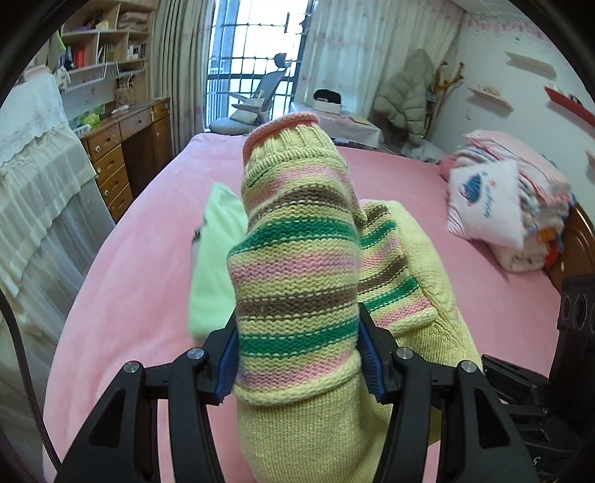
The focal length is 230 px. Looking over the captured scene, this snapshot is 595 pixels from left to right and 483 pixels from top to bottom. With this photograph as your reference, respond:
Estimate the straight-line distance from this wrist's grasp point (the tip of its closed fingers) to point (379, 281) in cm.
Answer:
6.6

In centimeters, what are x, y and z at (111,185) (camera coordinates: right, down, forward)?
(-118.2, -42.0, 106.2)

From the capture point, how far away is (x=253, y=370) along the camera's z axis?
0.085 meters

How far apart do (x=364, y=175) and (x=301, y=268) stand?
110.7 cm

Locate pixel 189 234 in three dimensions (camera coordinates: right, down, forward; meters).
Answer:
(-0.299, -0.048, 0.594)

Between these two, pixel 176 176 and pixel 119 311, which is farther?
pixel 176 176

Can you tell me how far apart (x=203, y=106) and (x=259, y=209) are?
2.336 m

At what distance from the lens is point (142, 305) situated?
1.366 ft

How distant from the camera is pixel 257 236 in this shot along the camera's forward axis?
102 mm

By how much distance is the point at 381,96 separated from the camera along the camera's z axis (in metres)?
1.595

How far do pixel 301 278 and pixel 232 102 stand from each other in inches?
96.54

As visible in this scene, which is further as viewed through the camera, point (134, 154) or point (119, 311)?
point (134, 154)

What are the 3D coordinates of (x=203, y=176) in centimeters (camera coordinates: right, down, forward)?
(-37.2, -30.3, 83.2)

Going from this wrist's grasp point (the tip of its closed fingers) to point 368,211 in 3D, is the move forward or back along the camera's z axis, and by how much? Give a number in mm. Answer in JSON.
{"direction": "forward", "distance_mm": 53}

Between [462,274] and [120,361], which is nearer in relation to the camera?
[120,361]

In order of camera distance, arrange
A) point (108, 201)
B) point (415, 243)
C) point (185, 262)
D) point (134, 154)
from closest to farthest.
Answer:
point (415, 243) → point (185, 262) → point (108, 201) → point (134, 154)

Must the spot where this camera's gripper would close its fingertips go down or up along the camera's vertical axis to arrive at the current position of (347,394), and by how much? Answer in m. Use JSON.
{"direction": "down", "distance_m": 0.029}

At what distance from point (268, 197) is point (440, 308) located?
12.9 centimetres

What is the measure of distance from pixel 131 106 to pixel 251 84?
118.3 cm

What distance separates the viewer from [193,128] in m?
1.851

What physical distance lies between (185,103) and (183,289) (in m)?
2.041

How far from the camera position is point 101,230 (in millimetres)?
913

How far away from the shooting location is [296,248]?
9.6 cm

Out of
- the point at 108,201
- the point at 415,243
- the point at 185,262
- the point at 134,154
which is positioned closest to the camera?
the point at 415,243

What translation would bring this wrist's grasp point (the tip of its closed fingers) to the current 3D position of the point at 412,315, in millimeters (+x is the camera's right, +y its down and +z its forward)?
(76, 7, 2)

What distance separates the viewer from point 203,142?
3.632ft

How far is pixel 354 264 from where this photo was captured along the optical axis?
0.110 metres
